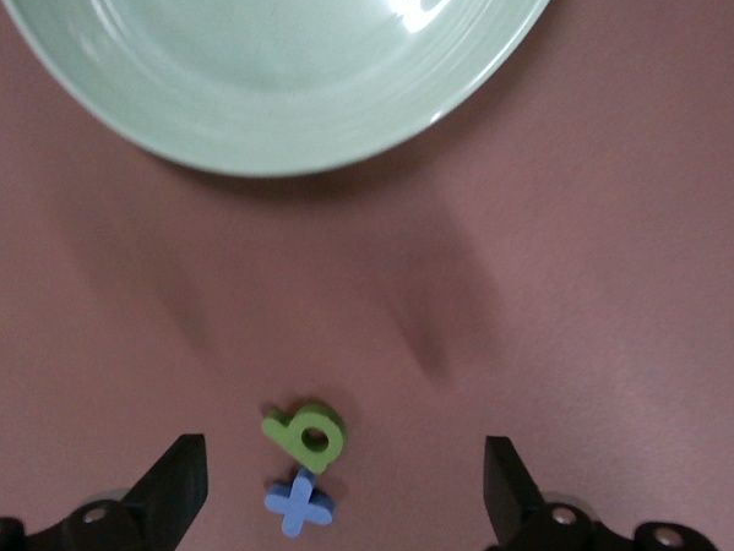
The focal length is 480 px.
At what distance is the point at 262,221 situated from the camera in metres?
0.187

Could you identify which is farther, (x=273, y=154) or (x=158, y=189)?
(x=158, y=189)

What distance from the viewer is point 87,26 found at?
0.172 m

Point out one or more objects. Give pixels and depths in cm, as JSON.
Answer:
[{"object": "green plate", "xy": [273, 71], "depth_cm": 17.2}]

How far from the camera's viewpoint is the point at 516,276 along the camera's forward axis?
175 mm

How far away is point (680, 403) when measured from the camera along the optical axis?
173 millimetres

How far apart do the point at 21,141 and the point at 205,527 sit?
185mm

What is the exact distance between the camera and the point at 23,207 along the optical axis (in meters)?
0.203

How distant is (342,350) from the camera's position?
0.626 feet

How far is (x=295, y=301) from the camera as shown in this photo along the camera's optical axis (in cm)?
19.0

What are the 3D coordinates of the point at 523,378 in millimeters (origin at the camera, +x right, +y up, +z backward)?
(61, -40, -181)

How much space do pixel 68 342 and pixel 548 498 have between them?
21.5cm

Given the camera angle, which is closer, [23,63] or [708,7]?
[708,7]

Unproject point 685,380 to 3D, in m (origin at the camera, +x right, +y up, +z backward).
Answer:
(0.118, -0.039, -0.172)

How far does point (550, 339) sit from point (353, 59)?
0.125 meters

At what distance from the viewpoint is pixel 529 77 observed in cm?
16.3

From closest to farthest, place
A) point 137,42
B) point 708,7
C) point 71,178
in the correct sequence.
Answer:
point 708,7 < point 137,42 < point 71,178

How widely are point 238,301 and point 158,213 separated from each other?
0.157 ft
